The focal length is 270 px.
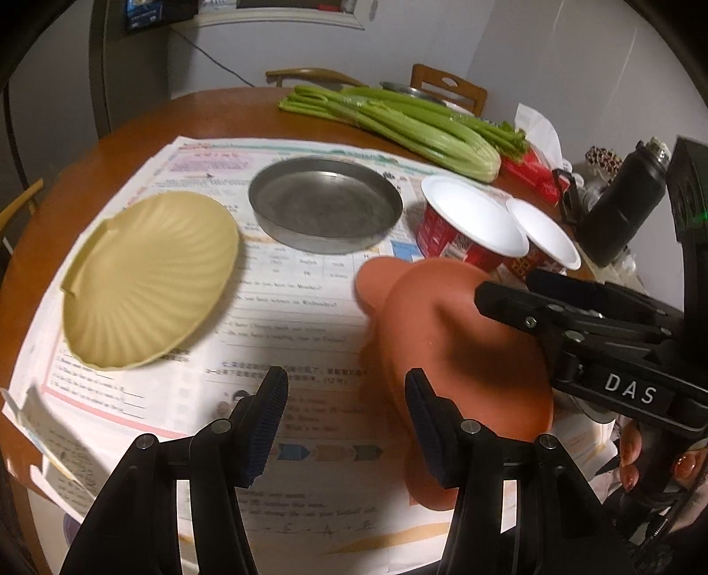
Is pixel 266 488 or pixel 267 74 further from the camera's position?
pixel 267 74

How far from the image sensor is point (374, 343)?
17.3 centimetres

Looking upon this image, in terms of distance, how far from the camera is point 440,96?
98.9cm

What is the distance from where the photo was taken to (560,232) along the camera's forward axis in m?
0.251

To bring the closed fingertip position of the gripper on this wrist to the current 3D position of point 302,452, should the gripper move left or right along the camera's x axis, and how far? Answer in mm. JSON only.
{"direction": "left", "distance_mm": 25}

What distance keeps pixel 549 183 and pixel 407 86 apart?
424 millimetres

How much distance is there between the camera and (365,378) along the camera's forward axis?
0.518 ft

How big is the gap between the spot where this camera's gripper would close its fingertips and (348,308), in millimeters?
61

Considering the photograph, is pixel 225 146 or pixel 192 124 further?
pixel 192 124

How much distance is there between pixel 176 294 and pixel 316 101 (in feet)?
1.385

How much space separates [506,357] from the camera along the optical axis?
0.167 meters

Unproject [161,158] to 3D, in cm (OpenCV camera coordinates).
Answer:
(-24.7, -19.0, 25.8)

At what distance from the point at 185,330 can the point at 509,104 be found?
1426mm

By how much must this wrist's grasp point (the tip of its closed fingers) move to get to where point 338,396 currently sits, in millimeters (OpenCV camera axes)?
(-6, 18, 18)

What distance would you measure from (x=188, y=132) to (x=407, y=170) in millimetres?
342

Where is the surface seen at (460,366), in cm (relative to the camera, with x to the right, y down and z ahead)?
(7.4, 4.2, 16.9)

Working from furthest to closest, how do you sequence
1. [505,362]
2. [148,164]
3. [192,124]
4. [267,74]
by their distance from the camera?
[267,74], [192,124], [148,164], [505,362]

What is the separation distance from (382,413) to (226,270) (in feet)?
0.419

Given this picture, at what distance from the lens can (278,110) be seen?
0.406 m

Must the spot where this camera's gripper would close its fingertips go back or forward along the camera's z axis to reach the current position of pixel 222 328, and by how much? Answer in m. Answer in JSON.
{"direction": "forward", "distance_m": 0.026}

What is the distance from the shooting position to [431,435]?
0.079 meters

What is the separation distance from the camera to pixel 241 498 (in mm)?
106

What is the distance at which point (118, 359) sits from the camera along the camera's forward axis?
11.6cm

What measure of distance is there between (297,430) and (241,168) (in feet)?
0.888

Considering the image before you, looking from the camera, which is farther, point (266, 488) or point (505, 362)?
point (505, 362)

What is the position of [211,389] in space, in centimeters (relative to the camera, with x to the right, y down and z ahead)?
(-7.7, 4.9, 13.4)

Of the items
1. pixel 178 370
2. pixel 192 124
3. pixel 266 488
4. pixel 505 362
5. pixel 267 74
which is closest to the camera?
pixel 266 488
